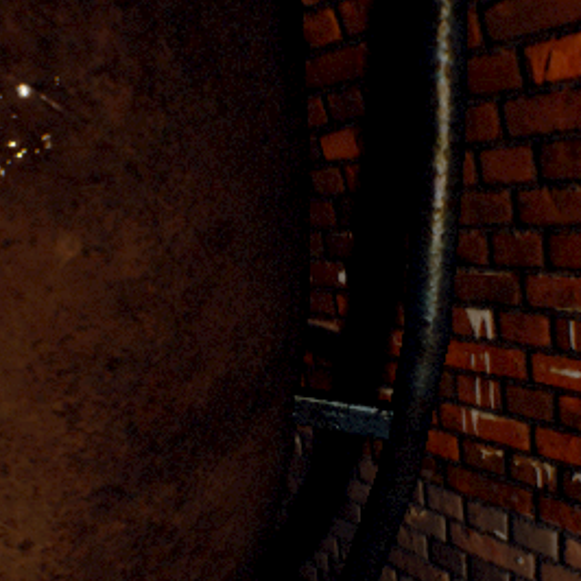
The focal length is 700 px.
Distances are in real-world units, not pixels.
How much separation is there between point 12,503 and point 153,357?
0.33 m

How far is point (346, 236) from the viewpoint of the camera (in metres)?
2.04

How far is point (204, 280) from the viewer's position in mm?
1114

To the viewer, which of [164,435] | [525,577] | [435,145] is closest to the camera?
[164,435]

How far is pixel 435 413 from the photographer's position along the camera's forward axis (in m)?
1.90

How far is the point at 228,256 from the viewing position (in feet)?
3.75

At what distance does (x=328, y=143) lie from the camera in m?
1.96

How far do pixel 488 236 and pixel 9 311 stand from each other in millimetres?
1057

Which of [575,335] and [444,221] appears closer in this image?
[444,221]

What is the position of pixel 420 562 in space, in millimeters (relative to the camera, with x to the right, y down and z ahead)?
(409, 859, 2077)

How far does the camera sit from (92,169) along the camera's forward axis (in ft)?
3.26

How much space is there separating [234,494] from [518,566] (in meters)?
0.90

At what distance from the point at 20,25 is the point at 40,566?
0.83m

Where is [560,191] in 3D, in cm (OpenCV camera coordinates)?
(55, -19, 143)

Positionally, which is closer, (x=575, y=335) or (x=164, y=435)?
(x=164, y=435)

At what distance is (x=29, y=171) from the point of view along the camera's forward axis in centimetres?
96

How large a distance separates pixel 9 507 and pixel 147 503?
0.21 m

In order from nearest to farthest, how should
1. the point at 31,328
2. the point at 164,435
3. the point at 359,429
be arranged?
1. the point at 31,328
2. the point at 164,435
3. the point at 359,429

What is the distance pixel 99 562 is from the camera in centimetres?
119

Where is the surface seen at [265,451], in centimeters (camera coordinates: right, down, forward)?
(-5, 33, 137)

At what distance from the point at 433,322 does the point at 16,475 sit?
0.78m

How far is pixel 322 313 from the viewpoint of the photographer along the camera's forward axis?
2242 mm
